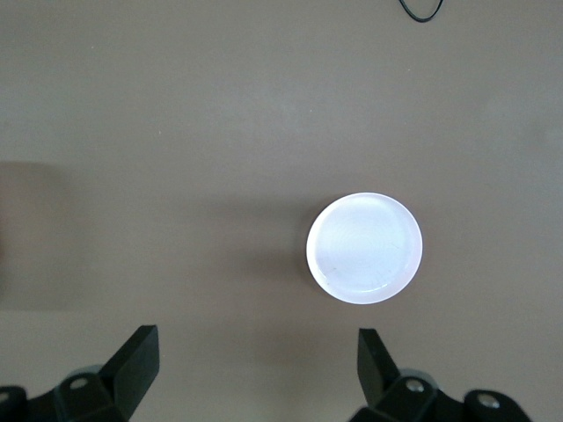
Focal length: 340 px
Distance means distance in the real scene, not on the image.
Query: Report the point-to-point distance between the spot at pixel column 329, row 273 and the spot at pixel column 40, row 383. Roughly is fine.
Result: It comes to 57 centimeters.
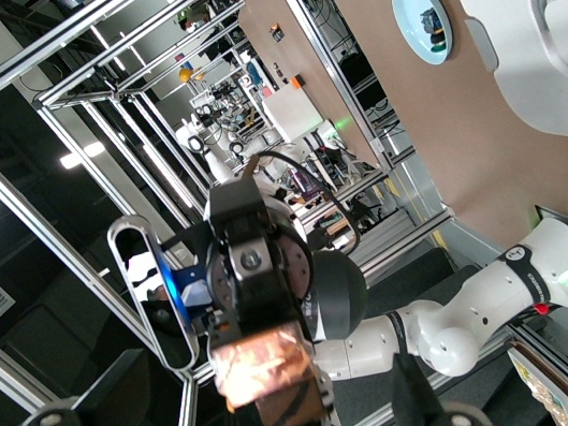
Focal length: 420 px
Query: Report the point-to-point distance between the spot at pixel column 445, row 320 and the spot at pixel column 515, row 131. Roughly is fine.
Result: It comes to 40 centimeters.
